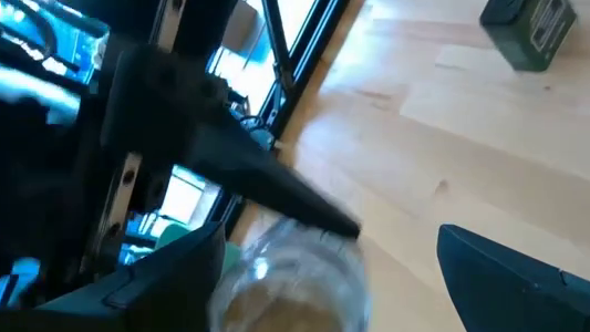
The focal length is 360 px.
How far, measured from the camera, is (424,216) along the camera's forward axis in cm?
36.4

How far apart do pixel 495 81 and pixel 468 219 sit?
0.461 feet

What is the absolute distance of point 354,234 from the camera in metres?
0.107

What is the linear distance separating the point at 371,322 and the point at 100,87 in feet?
1.149

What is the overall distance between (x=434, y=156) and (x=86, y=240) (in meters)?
0.338

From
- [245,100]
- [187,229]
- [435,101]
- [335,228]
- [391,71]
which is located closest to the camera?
[335,228]

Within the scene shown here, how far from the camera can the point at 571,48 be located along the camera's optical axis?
310 millimetres

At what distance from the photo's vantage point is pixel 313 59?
1.943 feet

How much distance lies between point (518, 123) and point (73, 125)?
1.133 ft

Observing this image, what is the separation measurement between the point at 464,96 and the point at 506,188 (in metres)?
0.111

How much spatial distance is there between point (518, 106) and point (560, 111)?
34 millimetres

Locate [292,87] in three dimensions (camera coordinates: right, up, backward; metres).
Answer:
(-0.004, 0.128, -0.595)

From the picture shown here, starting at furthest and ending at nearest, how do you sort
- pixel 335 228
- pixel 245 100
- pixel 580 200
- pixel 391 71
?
pixel 245 100 → pixel 391 71 → pixel 580 200 → pixel 335 228

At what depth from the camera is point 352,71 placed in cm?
52.5

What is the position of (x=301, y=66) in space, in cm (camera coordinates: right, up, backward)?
(1.1, 16.3, -59.5)

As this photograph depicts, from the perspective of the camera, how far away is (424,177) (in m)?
0.379

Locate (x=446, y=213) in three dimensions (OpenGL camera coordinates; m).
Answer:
(0.148, -0.046, -0.347)

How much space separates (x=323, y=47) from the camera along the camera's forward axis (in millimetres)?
594

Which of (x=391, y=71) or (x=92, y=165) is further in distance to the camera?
(x=391, y=71)

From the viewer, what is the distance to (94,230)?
12.4 cm

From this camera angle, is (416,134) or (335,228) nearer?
(335,228)

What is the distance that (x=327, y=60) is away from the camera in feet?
1.913

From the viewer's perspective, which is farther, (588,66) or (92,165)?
(588,66)
